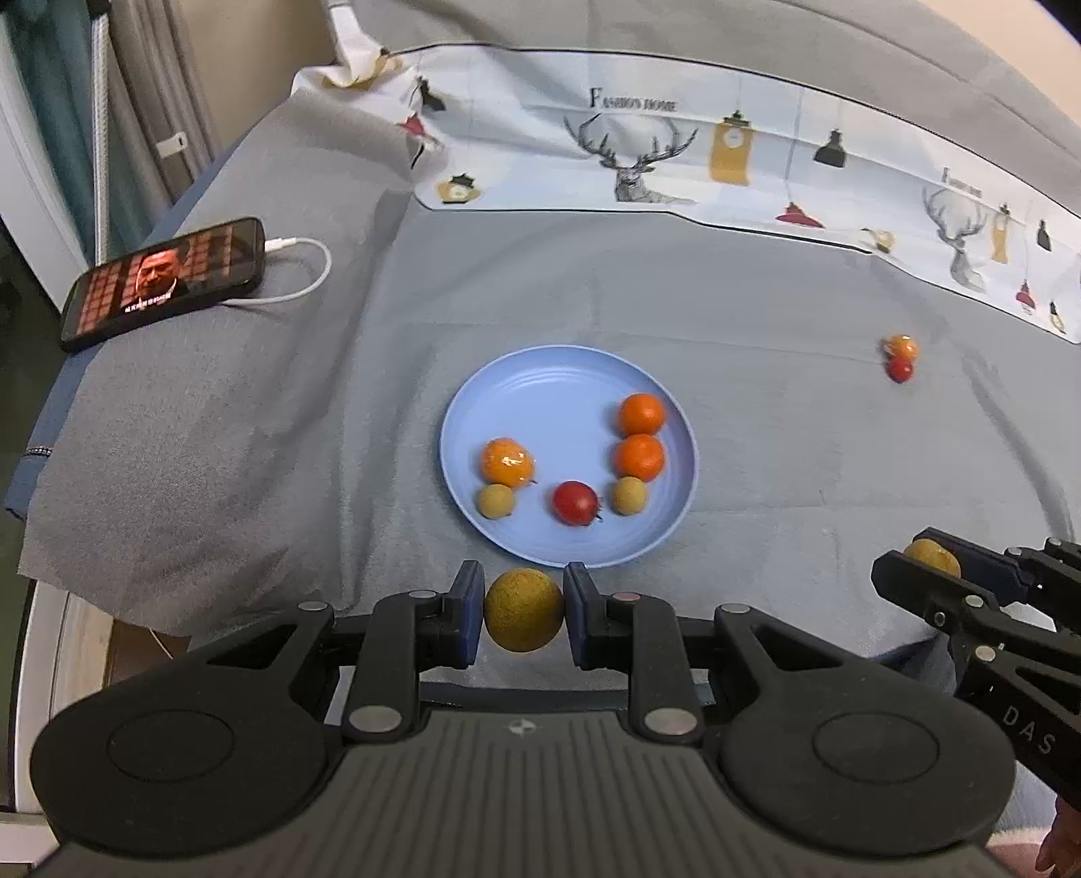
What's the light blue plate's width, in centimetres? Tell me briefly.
About 19.5cm across.
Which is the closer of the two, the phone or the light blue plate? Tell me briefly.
The phone is closer.
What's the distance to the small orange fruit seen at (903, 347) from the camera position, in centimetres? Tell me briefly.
Looks like 45.5cm.
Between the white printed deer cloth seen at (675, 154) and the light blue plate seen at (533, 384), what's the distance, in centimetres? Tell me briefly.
Close to 45.6cm.
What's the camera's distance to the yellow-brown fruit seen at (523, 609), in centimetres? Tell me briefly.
The camera is 12.6cm from the yellow-brown fruit seen at (523, 609).
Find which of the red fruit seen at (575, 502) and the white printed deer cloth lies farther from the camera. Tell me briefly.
The white printed deer cloth is more distant.
